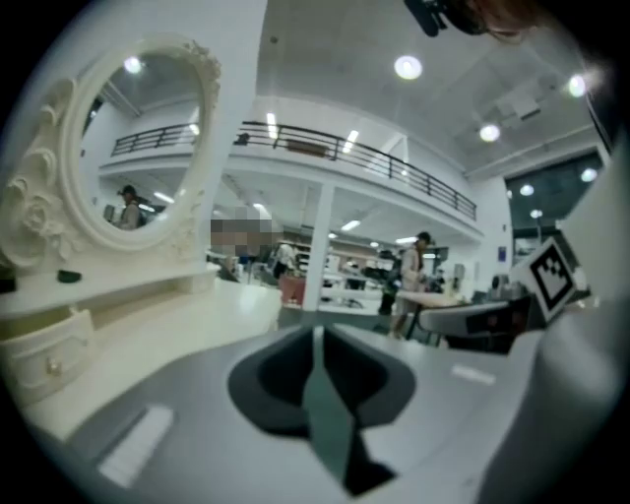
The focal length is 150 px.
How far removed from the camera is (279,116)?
2959 millimetres

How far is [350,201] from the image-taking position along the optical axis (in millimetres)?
3226

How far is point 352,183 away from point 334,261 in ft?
8.47

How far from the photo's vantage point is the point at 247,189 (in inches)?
131.83

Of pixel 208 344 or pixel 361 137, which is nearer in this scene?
pixel 208 344

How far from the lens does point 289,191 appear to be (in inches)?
127.07

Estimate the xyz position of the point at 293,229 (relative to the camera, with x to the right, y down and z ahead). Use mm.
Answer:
(-855, -871, 5611)

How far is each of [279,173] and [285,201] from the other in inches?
52.06

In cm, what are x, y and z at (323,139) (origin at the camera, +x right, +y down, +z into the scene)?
(16.1, -254.7, 286.4)

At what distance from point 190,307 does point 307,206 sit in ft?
12.84

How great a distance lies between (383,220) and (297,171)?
8.917ft

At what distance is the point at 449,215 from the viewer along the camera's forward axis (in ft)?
10.19

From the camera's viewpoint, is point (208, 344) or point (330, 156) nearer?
point (208, 344)

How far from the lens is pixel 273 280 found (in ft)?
9.94

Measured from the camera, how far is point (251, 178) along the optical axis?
2.80m

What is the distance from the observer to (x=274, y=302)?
0.58 metres

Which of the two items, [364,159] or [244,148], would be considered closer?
[244,148]

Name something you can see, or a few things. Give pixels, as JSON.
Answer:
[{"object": "drawer", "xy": [44, 354]}]
